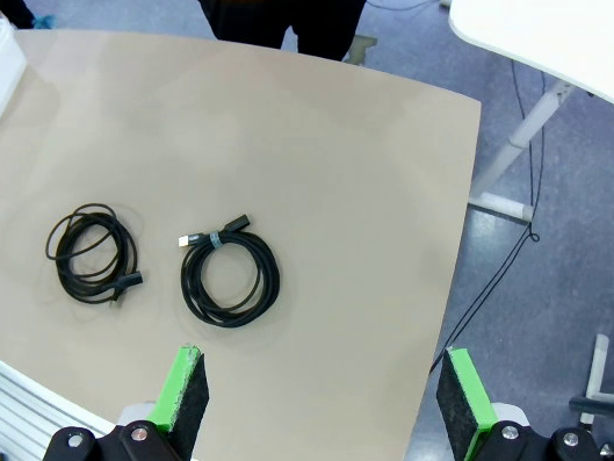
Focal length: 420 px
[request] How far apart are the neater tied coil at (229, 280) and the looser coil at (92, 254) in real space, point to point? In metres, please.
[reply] around 0.210 metres
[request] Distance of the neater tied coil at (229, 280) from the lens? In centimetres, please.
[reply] around 53.0 centimetres
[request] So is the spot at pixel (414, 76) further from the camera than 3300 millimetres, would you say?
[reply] nope
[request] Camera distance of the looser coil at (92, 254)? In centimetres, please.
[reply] around 54.8 centimetres
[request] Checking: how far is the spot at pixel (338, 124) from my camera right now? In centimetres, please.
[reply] around 58.7 centimetres
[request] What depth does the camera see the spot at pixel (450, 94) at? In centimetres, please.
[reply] around 59.8 centimetres
